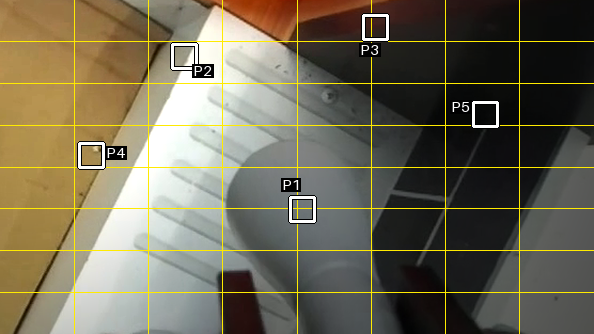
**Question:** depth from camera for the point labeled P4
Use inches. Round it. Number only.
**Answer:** 17

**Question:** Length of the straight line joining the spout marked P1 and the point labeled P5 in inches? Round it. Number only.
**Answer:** 6

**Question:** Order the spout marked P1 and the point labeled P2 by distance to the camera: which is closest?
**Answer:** spout marked P1

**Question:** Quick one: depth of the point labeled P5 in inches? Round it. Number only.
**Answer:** 13

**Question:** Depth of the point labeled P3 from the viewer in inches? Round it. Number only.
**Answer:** 11

